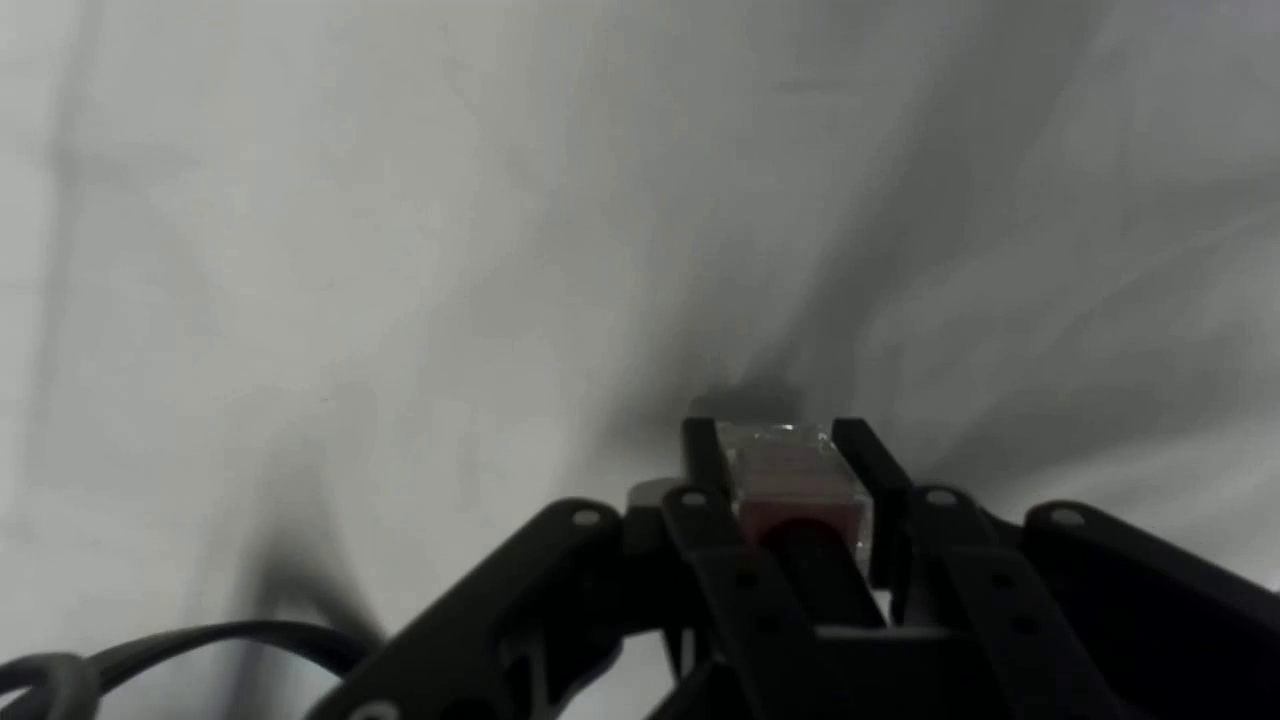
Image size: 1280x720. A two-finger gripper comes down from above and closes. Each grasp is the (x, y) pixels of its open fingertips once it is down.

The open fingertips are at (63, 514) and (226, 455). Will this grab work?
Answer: No

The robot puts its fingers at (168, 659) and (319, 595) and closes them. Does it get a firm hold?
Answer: Yes

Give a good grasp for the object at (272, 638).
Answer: [[186, 671], [311, 572]]

